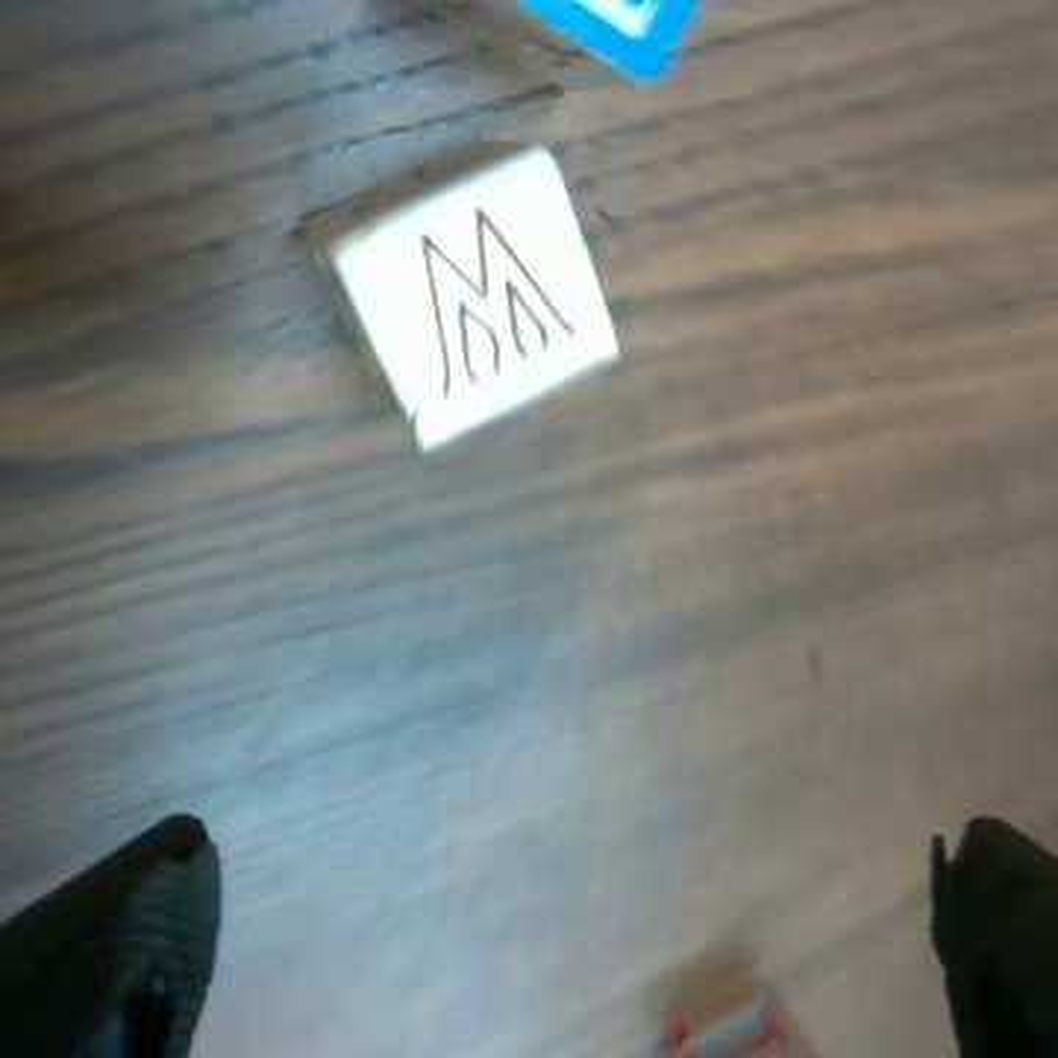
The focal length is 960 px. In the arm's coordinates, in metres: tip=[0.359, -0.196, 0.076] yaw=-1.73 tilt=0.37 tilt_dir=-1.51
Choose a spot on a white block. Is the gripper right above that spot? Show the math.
White block: at (456, 260)
Spot straight below the gripper: (392, 554)
Offset right in the image ≈ 0.005 m
Offset up in the image ≈ 0.053 m
Image right, in the arm's axes = (cos(yaw), sin(yaw)) = (cos(-1.73), sin(-1.73)) = (-0.159, -0.987)
Image up, in the arm's axes = (-sin(yaw), cos(yaw)) = (0.987, -0.159)
Move = offset right × image right + offset up × image up = 0.005 × (-0.159, -0.987) + 0.053 × (0.987, -0.159) = (0.052, -0.013) m
New position = tip + move = (0.359, -0.196) + (0.052, -0.013) = (0.411, -0.209) m
Distance to move = √(0.052² + (-0.013)²) = 0.054 m
Lined up (within 0.02 m)? 0.054 ≥ 0.02, so no
